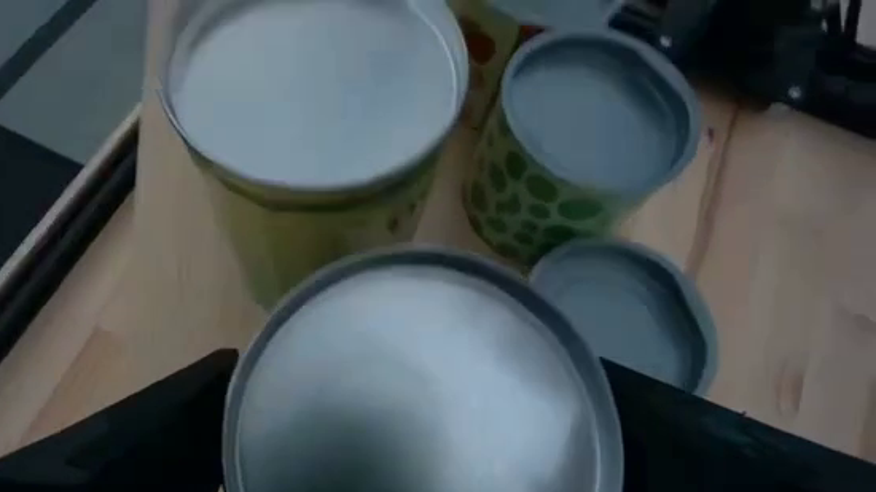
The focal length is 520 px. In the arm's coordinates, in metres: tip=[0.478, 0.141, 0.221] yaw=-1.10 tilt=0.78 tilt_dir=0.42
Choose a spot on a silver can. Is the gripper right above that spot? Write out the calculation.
Silver can: pixel (424, 422)
Spot straight below the gripper: (417, 381)
Error right in the picture ≈ -0.002 m
Error up in the picture ≈ -0.013 m
Picture right, in the arm's axes = (cos(yaw), sin(yaw)) = (cos(-1.10), sin(-1.10)) = (0.454, -0.891)
Picture up, in the arm's axes = (-sin(yaw), cos(yaw)) = (0.891, 0.454)
Move = error right × picture right + error up × picture up = -0.002 × (0.454, -0.891) + (-0.013) × (0.891, 0.454) = (-0.012, -0.004) m
Goal = tip + move = (0.478, 0.141) + (-0.012, -0.004) = (0.466, 0.137) m
Distance to move = √((-0.012)² + (-0.004)²) = 0.013 m
Lined up (within 0.02 m)? 0.013 < 0.02, so yes
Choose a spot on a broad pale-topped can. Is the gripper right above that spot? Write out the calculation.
Broad pale-topped can: pixel (316, 97)
Spot straight below the gripper: (417, 381)
Error right in the picture ≈ -0.023 m
Error up in the picture ≈ 0.057 m
Picture right, in the arm's axes = (cos(yaw), sin(yaw)) = (cos(-1.10), sin(-1.10)) = (0.454, -0.891)
Picture up, in the arm's axes = (-sin(yaw), cos(yaw)) = (0.891, 0.454)
Move = error right × picture right + error up × picture up = -0.023 × (0.454, -0.891) + 0.057 × (0.891, 0.454) = (0.040, 0.046) m
Goal = tip + move = (0.478, 0.141) + (0.040, 0.046) = (0.518, 0.187) m
Distance to move = √(0.040² + 0.046²) = 0.061 m
Lined up (within 0.02 m)? 0.061 ≥ 0.02, so no
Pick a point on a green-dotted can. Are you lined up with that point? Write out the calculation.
Green-dotted can: pixel (582, 152)
Spot straight below the gripper: (417, 381)
Error right in the picture ≈ 0.058 m
Error up in the picture ≈ 0.078 m
Picture right, in the arm's axes = (cos(yaw), sin(yaw)) = (cos(-1.10), sin(-1.10)) = (0.454, -0.891)
Picture up, in the arm's axes = (-sin(yaw), cos(yaw)) = (0.891, 0.454)
Move = error right × picture right + error up × picture up = 0.058 × (0.454, -0.891) + 0.078 × (0.891, 0.454) = (0.096, -0.016) m
Goal = tip + move = (0.478, 0.141) + (0.096, -0.016) = (0.574, 0.125) m
Distance to move = √(0.096² + (-0.016)²) = 0.097 m
Lined up (within 0.02 m)? 0.097 ≥ 0.02, so no
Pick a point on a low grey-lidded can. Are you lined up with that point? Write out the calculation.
Low grey-lidded can: pixel (626, 311)
Spot straight below the gripper: (417, 381)
Error right in the picture ≈ 0.079 m
Error up in the picture ≈ 0.038 m
Picture right, in the arm's axes = (cos(yaw), sin(yaw)) = (cos(-1.10), sin(-1.10)) = (0.454, -0.891)
Picture up, in the arm's axes = (-sin(yaw), cos(yaw)) = (0.891, 0.454)
Move = error right × picture right + error up × picture up = 0.079 × (0.454, -0.891) + 0.038 × (0.891, 0.454) = (0.070, -0.053) m
Goal = tip + move = (0.478, 0.141) + (0.070, -0.053) = (0.548, 0.088) m
Distance to move = √(0.070² + (-0.053)²) = 0.088 m
Lined up (within 0.02 m)? 0.088 ≥ 0.02, so no
